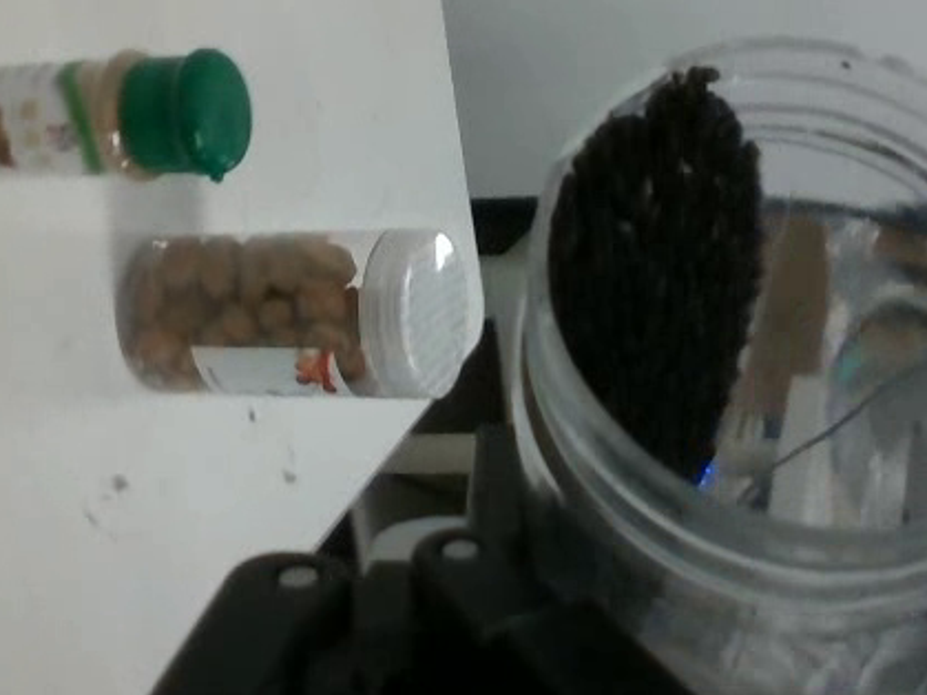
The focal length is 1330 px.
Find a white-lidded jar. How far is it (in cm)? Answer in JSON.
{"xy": [337, 315], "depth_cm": 48.2}
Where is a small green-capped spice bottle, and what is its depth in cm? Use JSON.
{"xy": [140, 116], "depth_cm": 38.0}
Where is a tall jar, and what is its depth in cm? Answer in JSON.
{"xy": [759, 547], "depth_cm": 14.2}
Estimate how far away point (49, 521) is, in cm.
46.9
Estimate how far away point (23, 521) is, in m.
0.457
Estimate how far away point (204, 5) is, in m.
0.565
